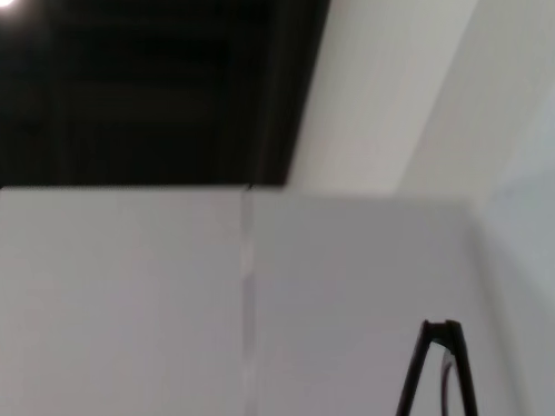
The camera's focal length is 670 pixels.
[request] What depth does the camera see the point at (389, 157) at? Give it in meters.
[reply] Depth: 1.595 m.
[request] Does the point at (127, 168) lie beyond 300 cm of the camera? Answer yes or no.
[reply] yes
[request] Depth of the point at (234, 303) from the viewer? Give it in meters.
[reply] Its depth is about 0.981 m.
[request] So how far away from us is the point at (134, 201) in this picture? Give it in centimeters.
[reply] That's 105.6 cm.
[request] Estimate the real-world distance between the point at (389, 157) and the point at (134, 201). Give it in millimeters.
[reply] About 737 mm.
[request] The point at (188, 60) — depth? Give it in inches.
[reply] 164.4 in, roughly.
